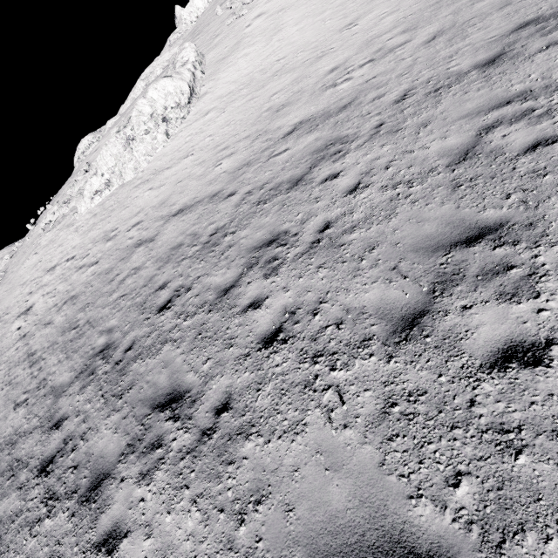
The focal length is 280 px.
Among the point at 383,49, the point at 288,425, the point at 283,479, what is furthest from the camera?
the point at 383,49

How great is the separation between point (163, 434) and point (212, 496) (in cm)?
157

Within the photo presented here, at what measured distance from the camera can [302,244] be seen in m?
6.25

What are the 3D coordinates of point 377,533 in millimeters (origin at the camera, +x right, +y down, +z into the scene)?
(917, 2377, 2609)

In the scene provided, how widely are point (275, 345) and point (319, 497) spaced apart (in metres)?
2.18

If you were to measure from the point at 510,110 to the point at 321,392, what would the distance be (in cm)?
683

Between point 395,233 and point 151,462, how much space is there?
18.6ft

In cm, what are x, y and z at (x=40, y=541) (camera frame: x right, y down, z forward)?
(-404, 445, 472)

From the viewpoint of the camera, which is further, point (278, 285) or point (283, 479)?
point (278, 285)

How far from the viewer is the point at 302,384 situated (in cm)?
401

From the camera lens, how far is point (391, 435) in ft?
10.1

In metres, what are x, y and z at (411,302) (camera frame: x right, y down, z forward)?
(1.89, 0.33, 3.99)

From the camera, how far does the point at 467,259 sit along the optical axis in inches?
157

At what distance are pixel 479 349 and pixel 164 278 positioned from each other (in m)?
8.18

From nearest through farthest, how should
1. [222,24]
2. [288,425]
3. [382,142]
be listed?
[288,425], [382,142], [222,24]

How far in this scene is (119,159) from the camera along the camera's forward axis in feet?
60.4

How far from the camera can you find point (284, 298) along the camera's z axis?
5.38m

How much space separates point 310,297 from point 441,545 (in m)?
3.39

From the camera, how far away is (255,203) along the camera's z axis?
28.9 ft

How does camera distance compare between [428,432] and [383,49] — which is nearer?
[428,432]

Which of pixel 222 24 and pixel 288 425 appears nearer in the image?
pixel 288 425

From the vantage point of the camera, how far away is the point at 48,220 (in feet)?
74.3

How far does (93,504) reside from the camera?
459 centimetres
